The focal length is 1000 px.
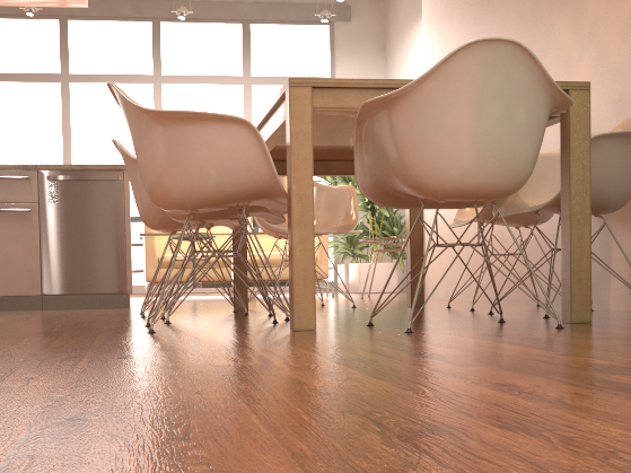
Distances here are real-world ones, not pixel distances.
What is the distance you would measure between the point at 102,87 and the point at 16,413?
10.4 meters

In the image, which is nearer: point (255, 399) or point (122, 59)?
point (255, 399)

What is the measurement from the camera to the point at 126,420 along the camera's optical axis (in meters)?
1.21

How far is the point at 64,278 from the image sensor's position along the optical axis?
6149mm

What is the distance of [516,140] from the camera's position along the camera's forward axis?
3083mm

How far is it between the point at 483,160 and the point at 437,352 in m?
1.01

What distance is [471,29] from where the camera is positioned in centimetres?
673

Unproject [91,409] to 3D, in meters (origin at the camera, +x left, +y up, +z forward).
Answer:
(0.30, -0.23, 1.32)

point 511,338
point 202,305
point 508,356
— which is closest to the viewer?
point 508,356

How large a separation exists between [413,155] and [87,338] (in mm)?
1145

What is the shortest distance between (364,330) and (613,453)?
226 cm

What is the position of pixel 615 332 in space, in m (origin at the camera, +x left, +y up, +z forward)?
(-0.85, -0.27, 2.84)

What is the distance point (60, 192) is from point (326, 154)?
200 cm

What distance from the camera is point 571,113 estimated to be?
134 inches

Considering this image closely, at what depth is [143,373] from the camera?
1.83m

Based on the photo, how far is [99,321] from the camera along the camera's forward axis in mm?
4286

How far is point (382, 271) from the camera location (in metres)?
10.1

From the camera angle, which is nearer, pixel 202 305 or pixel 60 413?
pixel 60 413

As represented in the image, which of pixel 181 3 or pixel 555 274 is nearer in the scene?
pixel 555 274

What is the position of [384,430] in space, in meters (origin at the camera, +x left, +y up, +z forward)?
(-0.08, -0.22, 1.10)

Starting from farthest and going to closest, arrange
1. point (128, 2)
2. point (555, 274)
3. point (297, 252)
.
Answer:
point (128, 2) > point (555, 274) > point (297, 252)

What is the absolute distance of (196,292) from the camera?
1138 cm

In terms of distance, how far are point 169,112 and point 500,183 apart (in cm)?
107
